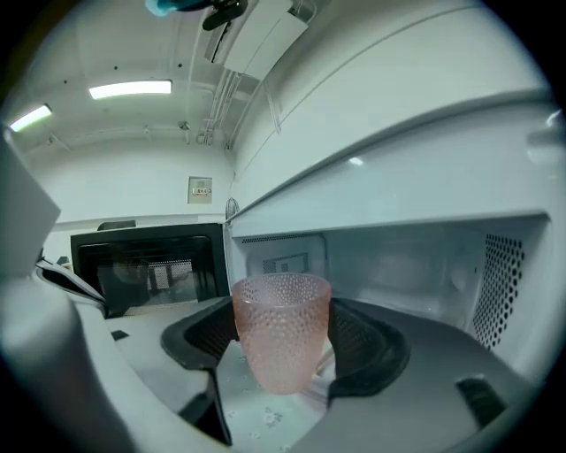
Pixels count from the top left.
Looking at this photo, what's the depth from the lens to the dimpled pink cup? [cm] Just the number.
6.4
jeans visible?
No.
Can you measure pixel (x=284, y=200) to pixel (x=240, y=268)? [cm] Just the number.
17.3
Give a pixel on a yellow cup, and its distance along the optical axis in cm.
Not found.
